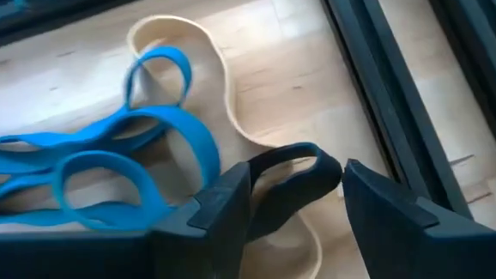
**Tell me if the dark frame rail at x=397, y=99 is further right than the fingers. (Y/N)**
Y

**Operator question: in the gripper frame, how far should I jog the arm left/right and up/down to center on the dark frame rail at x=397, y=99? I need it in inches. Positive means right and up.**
1.9, 0.8

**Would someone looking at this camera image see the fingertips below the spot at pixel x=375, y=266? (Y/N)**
N

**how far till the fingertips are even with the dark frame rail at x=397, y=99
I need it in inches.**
1.2

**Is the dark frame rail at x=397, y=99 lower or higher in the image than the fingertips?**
higher

